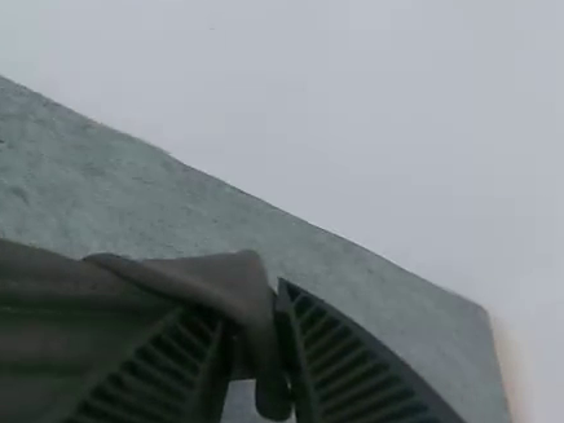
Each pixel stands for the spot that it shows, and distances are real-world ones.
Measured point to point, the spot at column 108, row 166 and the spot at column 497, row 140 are 30.8cm apart.
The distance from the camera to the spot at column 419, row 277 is 59.7cm.
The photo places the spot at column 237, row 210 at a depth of 49.7cm.
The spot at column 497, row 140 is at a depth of 46.7cm.
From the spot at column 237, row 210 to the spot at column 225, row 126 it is 7.2cm.
